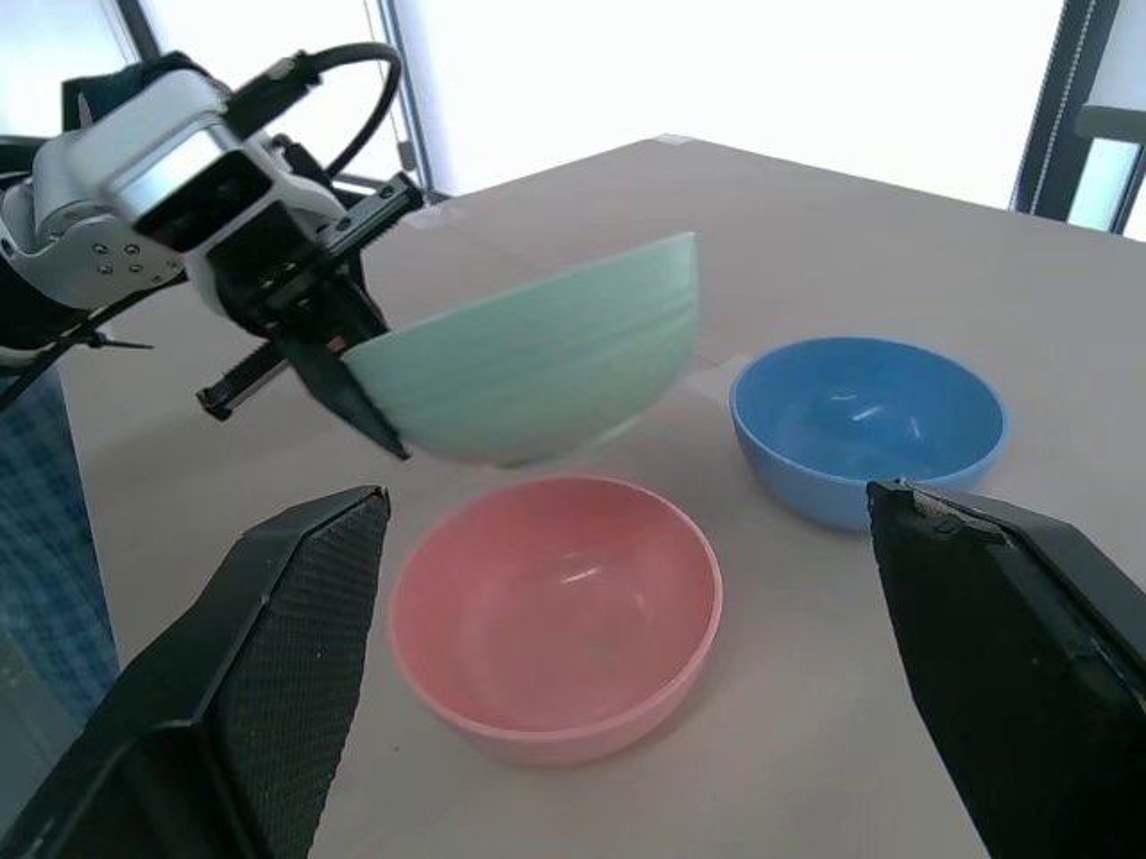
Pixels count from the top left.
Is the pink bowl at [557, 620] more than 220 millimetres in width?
No.
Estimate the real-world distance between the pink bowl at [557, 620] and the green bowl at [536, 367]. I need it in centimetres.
Approx. 13.3 centimetres.
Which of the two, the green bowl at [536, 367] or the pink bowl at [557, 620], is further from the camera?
The pink bowl.
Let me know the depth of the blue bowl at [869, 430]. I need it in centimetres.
Approx. 39.7 centimetres.
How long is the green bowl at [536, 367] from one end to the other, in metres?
Approx. 0.115 metres.
